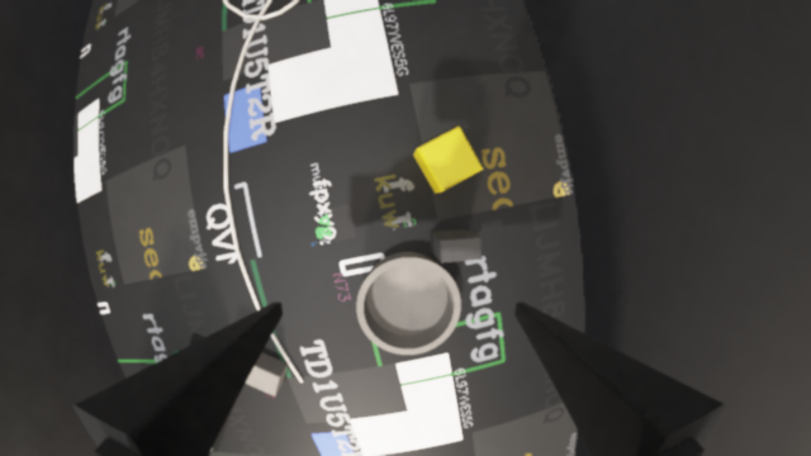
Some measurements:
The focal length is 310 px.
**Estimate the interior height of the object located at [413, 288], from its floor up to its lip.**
roughly 23 millimeters

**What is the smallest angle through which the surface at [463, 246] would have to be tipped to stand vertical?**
roughly 89 degrees

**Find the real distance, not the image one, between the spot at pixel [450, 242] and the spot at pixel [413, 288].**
roughly 63 millimeters

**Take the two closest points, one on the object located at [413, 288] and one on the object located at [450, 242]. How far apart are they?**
roughly 4 millimeters

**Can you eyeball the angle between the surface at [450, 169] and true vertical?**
roughly 90 degrees

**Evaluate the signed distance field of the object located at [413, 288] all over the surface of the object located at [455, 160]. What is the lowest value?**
roughly 47 millimeters

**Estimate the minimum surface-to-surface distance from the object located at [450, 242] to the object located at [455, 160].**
roughly 30 millimeters

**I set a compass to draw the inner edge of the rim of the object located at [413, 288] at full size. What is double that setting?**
roughly 65 millimeters

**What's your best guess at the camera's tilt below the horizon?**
roughly 84 degrees

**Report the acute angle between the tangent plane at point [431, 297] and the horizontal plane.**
roughly 0 degrees

